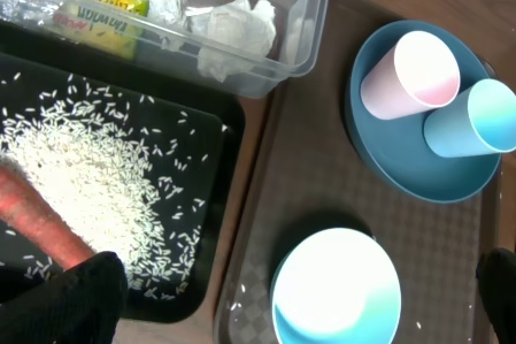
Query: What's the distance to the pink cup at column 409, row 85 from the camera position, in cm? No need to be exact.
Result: around 36 centimetres
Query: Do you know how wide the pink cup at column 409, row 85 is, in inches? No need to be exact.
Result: around 4 inches
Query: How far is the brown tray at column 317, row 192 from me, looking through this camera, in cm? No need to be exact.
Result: around 38 centimetres
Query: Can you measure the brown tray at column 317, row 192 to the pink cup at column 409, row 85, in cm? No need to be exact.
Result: around 14 centimetres
